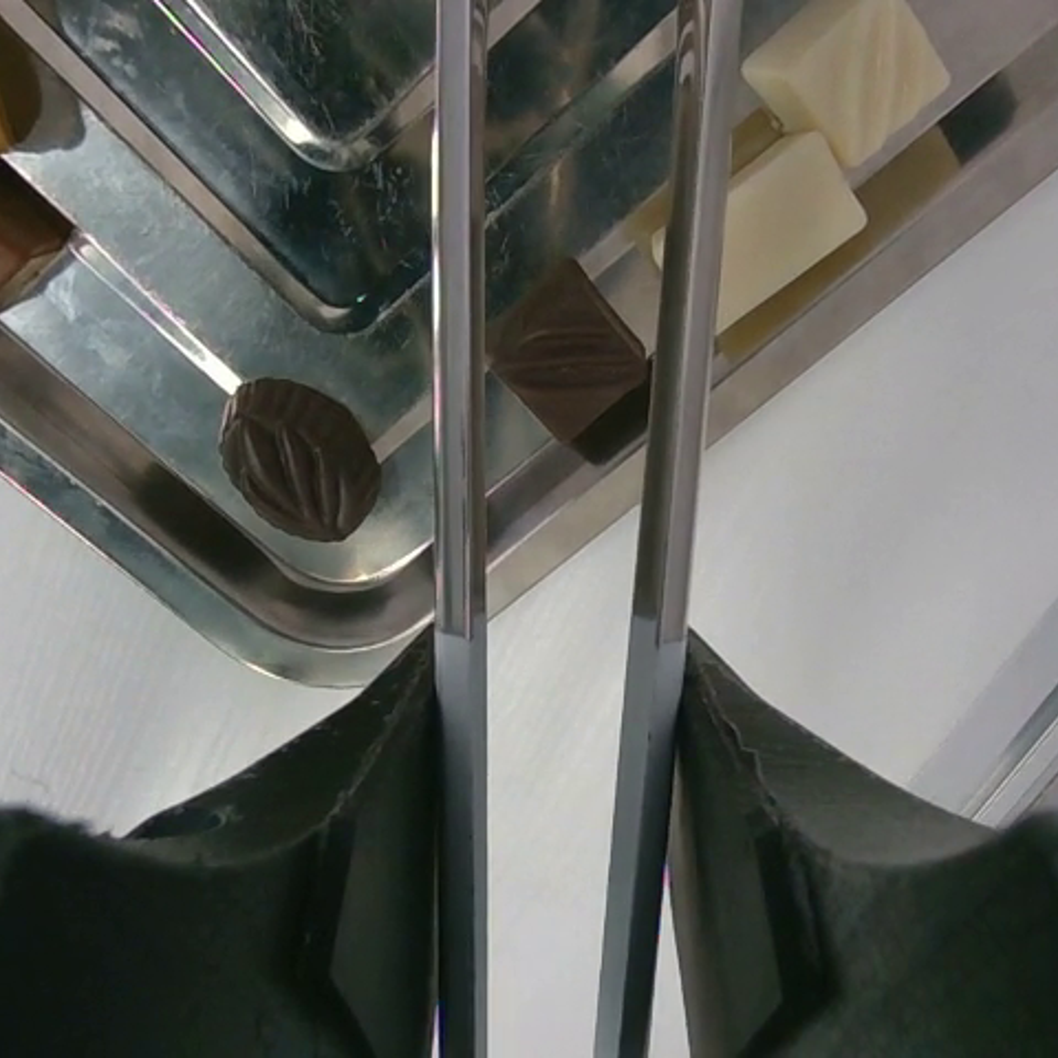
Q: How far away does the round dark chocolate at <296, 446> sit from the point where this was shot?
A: About 18.5 centimetres
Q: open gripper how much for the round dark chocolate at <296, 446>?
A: About 3.4 centimetres
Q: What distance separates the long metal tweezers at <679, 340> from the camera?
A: About 11.5 centimetres
